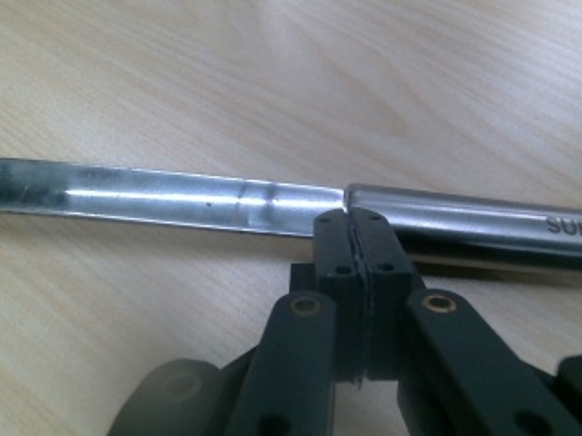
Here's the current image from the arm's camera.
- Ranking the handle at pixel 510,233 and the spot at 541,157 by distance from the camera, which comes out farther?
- the spot at 541,157
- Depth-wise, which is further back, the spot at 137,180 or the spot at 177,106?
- the spot at 177,106
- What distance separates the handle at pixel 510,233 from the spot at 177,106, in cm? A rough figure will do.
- 12 centimeters
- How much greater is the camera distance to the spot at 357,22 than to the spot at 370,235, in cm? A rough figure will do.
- 8 centimeters
